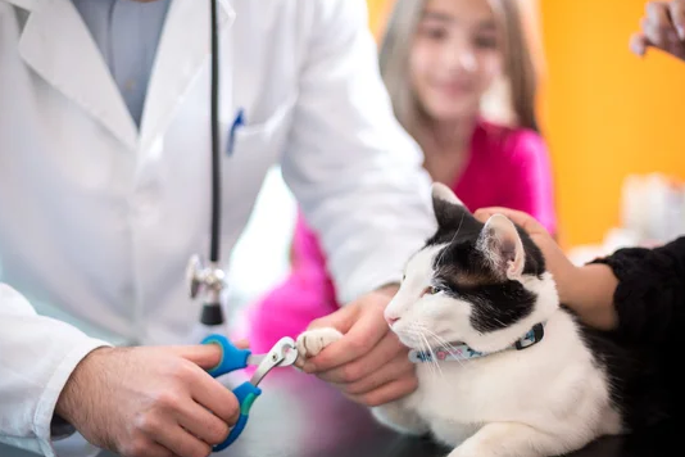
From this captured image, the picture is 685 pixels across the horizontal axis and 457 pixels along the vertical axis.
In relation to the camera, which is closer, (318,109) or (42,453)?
(42,453)

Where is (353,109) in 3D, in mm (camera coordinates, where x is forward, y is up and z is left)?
(1000, 162, -15)

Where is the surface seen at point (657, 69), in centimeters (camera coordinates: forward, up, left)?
(241, 52, -103)

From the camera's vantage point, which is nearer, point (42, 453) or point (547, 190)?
point (42, 453)

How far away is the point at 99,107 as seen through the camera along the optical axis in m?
0.82

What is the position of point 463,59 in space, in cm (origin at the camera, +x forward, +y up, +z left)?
(162, 37, -27)

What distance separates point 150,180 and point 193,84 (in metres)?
0.13

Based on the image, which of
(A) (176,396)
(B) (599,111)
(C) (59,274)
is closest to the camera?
(A) (176,396)

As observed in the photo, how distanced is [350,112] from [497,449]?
545mm

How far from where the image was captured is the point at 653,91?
248 centimetres

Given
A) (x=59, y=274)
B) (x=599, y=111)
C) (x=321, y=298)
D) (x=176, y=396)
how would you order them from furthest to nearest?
(x=599, y=111), (x=321, y=298), (x=59, y=274), (x=176, y=396)

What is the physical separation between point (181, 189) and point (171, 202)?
2 cm

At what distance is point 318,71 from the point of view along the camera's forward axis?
1013 millimetres

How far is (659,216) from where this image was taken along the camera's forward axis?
2.44 m

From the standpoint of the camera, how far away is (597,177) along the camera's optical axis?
2.77 meters

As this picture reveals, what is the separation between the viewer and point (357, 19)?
40.9 inches

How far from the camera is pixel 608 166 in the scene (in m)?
2.73

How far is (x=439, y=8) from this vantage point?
1.63 meters

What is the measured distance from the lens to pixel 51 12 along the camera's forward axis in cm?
78

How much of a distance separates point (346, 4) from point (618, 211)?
1999 mm

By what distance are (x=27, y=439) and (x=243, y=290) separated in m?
1.40

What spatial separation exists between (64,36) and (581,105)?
2.34 meters

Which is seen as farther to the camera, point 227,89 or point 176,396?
point 227,89
